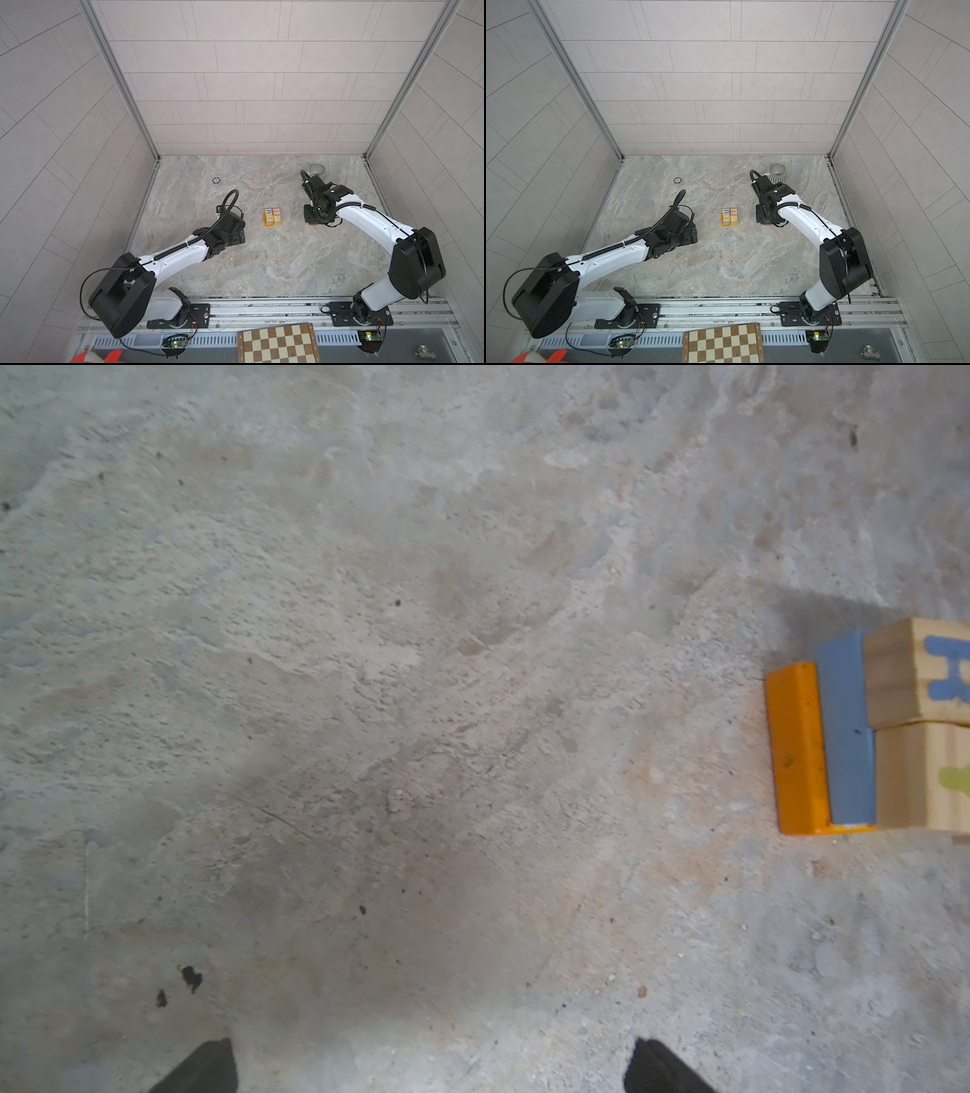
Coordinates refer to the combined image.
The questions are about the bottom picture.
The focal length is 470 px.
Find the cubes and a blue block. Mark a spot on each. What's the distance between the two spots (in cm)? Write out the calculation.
Cubes: pixel (960, 732), depth ≈ 14.1 cm
Blue block: pixel (848, 740), depth ≈ 15.9 cm
Gap across the image ≈ 1.8 cm
Depth gap = 15.9 − 14.1 = 1.8 cm
Distance = √(gap across the image² + depth gap²) = √(1.8² + 1.8²) = 2.5 cm
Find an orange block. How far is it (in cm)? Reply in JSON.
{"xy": [796, 755], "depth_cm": 17.0}
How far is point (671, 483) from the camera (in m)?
0.180
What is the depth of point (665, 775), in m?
0.169
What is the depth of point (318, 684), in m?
0.145
